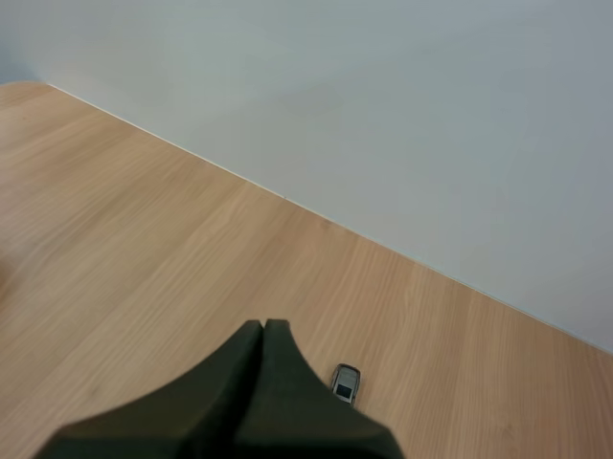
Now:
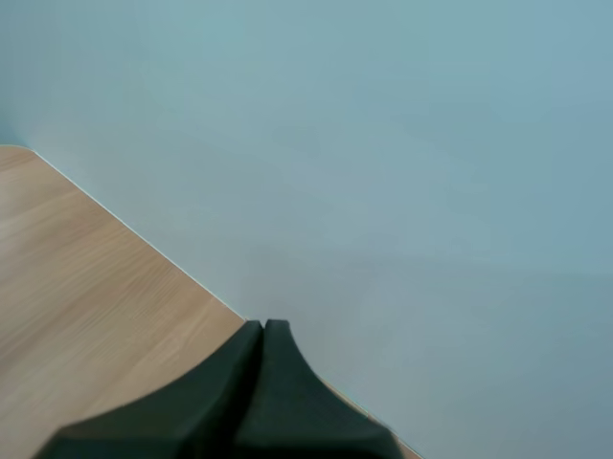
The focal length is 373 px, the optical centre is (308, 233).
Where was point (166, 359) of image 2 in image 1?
[216, 231]
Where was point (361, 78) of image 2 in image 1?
out of view
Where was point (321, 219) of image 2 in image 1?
[345, 22]
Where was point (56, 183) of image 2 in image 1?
[74, 108]
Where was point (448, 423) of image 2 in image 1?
[501, 227]
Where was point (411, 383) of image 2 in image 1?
[459, 194]
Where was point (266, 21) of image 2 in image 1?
out of view
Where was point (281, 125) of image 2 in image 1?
out of view
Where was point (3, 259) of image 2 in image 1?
[43, 169]
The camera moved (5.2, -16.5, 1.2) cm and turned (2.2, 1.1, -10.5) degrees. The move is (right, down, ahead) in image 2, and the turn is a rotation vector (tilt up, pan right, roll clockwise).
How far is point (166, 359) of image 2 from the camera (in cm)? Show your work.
Same point in image 1: (216, 231)
Lens distortion: small
Corrected for the turn = (216, 231) rotated by (-2.2, -1.1, 10.5) degrees = (209, 228)
Shift in y = 228 - 359 = -131 px
Pixels from centre = 228 - 233 = -5 px
Depth = (focal length * move down - pixels from centre * move ahead) / shift = (373 * (-16.5) - (-5) * 1.2) / (-131) = (-6154.5 - (-6)) / (-131) = -6148.5 / (-131) = 46.9 cm
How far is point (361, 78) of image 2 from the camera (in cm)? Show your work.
Same point in image 1: out of view, so can't triangulate
Depth ≈ 25.5 cm
